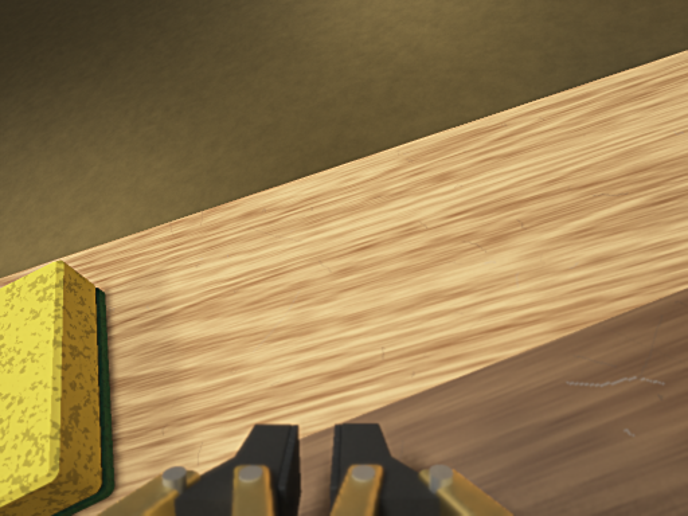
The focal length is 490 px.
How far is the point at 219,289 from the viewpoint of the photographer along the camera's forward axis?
0.214m

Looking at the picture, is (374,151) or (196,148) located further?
(196,148)

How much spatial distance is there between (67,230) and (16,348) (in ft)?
6.126

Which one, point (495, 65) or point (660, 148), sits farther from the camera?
point (495, 65)

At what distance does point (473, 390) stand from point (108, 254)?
0.623 feet

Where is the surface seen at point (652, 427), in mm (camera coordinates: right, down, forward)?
(86, 47, 137)

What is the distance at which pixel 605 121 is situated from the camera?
0.673 ft

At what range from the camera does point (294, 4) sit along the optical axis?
2305 mm

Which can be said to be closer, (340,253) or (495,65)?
(340,253)

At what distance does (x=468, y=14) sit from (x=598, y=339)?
198.9cm

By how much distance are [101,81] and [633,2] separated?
7.549ft

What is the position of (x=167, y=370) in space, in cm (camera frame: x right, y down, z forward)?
(-7.1, 4.5, 19.8)

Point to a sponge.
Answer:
(54,395)

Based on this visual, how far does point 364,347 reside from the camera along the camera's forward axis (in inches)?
7.02

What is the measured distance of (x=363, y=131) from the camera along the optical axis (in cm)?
165.5

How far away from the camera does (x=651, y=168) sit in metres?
0.186

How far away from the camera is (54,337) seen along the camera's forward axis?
0.185m

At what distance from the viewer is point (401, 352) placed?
173 millimetres
